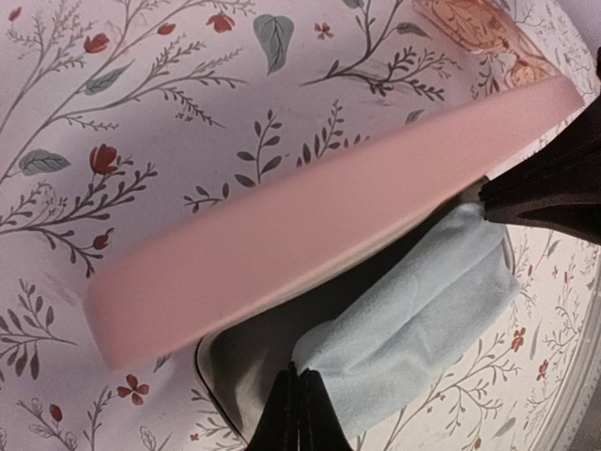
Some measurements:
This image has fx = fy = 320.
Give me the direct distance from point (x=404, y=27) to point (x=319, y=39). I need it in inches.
2.4 in
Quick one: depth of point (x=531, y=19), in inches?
8.9 in
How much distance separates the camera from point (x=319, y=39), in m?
0.136 m
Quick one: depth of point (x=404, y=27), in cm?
15.6 cm
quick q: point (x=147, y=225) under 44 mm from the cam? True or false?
false
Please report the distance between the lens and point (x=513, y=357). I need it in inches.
6.7 in
